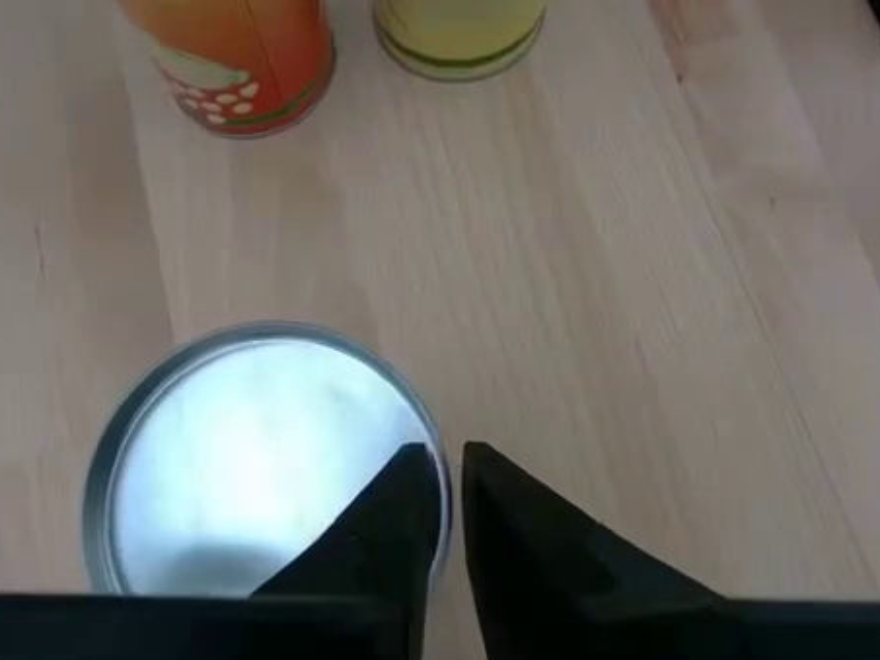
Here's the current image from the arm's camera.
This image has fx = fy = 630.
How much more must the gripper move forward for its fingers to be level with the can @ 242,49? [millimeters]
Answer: The forward offset of the can @ 242,49 from the gripper's fingertips along the approach axis is 123 mm.
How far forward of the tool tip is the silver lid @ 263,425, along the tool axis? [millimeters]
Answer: Depth-wise, along the approach, the silver lid @ 263,425 lies in front of the fingers by 7 mm.
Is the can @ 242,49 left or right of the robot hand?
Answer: To center on the can @ 242,49, the arm must translate left.
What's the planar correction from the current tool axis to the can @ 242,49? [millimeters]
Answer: In the end effector's frame, pointing the fingers straight at the can @ 242,49 calls for a shift of 55 mm to the left and 79 mm up.
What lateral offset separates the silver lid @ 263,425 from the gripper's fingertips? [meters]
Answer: For the fingers to line up with the silver lid @ 263,425, the hand should shift 0.032 m to the left.
